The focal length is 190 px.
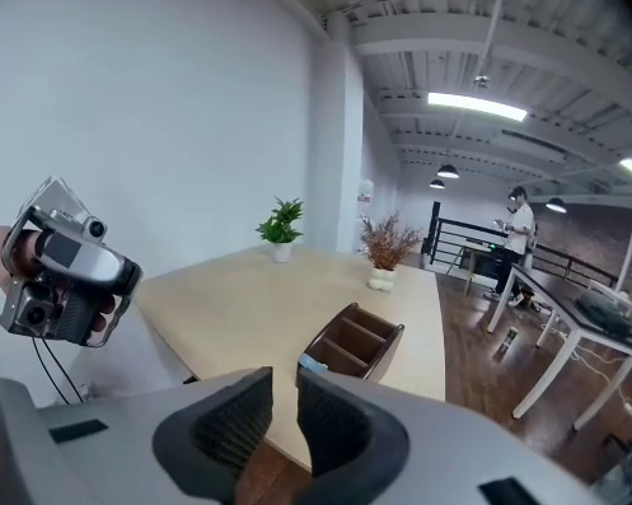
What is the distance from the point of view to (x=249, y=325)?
17.80 inches

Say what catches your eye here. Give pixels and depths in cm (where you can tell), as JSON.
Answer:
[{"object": "beige table", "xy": [254, 298], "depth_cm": 58.4}, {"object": "brown wooden organizer", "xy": [357, 345]}, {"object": "potted green plant", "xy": [281, 227], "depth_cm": 89.3}]

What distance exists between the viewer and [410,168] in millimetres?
4967

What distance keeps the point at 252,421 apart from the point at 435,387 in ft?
1.31

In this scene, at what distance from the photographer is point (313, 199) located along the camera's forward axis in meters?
1.63

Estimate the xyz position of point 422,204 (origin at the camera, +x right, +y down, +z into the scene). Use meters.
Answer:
(2.912, -1.335, 4.973)

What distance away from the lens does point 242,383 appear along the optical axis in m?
0.08

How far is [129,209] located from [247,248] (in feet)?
2.18

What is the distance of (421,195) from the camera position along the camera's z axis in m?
4.97

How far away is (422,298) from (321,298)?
392 mm

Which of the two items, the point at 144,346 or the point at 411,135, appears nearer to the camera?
the point at 144,346

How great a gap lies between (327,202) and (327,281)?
1.00 metres

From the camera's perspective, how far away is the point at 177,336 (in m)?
0.36

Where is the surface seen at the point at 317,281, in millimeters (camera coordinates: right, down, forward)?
(6, 115, 753)

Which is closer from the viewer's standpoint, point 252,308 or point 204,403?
point 204,403

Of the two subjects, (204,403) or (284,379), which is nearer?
(204,403)

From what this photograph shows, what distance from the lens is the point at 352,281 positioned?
774 mm

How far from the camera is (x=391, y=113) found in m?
3.04
